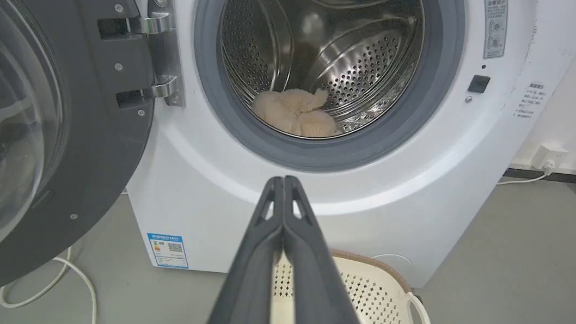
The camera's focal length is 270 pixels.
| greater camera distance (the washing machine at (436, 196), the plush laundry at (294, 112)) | the plush laundry |
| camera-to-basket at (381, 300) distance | 50.1 cm |
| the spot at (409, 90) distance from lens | 40.2 cm |
